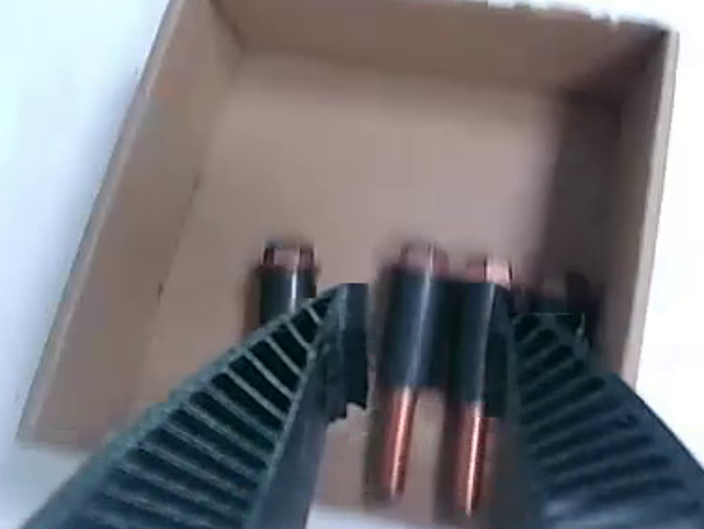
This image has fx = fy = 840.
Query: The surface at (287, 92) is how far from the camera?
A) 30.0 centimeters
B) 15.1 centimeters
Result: A) 30.0 centimeters
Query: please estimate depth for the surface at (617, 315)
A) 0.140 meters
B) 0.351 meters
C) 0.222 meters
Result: C) 0.222 meters
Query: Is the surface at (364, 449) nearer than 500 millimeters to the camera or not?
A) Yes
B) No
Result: A) Yes
